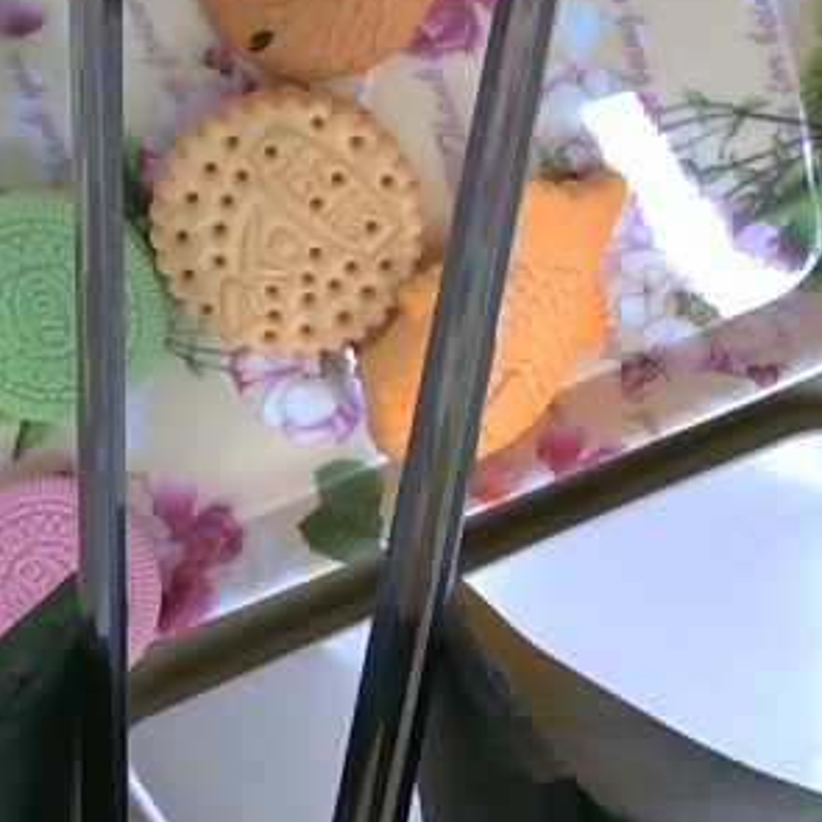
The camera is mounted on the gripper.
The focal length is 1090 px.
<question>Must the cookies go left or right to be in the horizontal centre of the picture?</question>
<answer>right</answer>
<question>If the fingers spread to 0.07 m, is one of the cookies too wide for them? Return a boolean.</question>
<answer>false</answer>
